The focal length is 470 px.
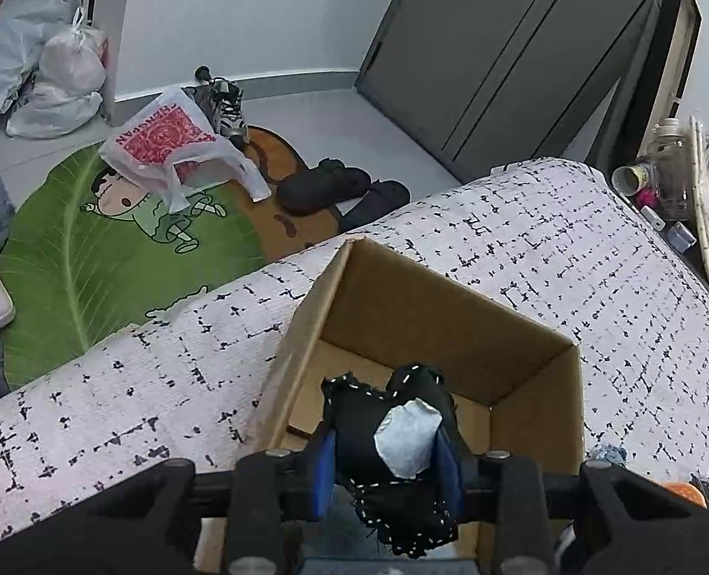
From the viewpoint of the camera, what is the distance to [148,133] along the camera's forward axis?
0.898 meters

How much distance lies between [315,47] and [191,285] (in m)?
0.918

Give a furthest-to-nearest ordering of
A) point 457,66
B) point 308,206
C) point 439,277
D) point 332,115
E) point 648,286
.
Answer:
point 332,115 → point 457,66 → point 308,206 → point 648,286 → point 439,277

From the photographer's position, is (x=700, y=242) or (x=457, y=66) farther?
(x=457, y=66)

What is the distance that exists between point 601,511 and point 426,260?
322 millimetres

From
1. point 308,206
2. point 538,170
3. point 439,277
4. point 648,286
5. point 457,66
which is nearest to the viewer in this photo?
point 439,277

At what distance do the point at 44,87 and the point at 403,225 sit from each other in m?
1.017

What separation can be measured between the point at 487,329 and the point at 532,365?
42mm

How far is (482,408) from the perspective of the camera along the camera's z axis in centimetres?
30.6

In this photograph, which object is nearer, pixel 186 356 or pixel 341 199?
pixel 186 356

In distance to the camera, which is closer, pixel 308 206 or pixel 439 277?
pixel 439 277

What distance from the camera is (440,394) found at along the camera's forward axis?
0.149 meters

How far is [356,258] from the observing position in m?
0.247

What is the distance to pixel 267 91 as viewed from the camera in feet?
4.321

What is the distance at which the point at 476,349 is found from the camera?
0.273m

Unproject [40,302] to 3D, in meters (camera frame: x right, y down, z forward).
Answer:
(-0.547, 0.014, 0.674)

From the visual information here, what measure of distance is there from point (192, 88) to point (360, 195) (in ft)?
1.716

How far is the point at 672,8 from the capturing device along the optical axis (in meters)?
0.569

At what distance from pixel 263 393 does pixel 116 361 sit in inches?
3.50

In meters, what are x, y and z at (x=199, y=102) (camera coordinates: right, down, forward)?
(-0.395, -0.469, 1.062)

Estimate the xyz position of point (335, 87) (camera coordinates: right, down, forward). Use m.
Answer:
(-0.073, -0.692, 1.502)

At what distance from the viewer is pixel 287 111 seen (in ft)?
4.357

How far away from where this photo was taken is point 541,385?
264mm
